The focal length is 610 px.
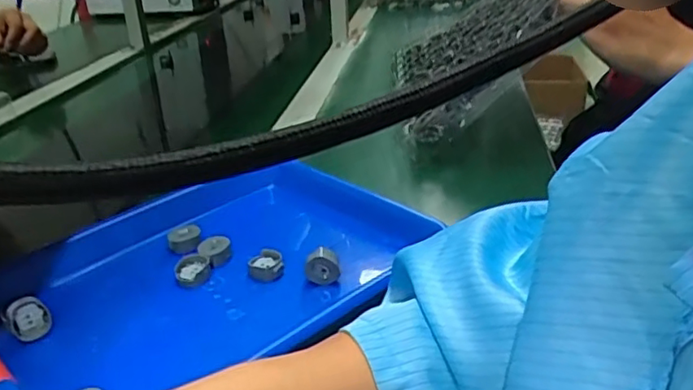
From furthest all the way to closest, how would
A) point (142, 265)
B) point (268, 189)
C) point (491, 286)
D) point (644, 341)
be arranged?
point (268, 189) → point (142, 265) → point (491, 286) → point (644, 341)

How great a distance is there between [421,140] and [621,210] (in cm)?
42.9

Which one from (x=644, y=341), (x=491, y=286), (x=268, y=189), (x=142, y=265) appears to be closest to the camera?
(x=644, y=341)

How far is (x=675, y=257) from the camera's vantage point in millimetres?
231

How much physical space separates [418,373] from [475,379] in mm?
26

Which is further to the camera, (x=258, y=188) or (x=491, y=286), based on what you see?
(x=258, y=188)

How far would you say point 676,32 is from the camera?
1.724ft

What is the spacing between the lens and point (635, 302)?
236 millimetres

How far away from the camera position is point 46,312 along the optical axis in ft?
1.47

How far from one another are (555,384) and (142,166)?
1454mm

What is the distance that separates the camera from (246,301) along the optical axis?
46.6 cm

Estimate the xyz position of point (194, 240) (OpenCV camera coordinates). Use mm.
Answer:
(-134, 40, 540)

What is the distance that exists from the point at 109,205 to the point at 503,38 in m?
1.26

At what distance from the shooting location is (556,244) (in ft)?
0.84

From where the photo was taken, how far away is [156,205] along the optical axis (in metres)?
0.57

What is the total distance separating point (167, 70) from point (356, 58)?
55.9 centimetres

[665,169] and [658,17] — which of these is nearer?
[665,169]

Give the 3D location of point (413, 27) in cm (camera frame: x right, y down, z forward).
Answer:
(15.1, -37.8, 137.6)

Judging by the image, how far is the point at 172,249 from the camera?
0.54m

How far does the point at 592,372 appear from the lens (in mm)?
239

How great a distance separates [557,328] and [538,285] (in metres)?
0.02

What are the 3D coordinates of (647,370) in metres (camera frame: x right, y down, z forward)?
(0.112, 0.066, 0.229)

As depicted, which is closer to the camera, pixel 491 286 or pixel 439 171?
pixel 491 286
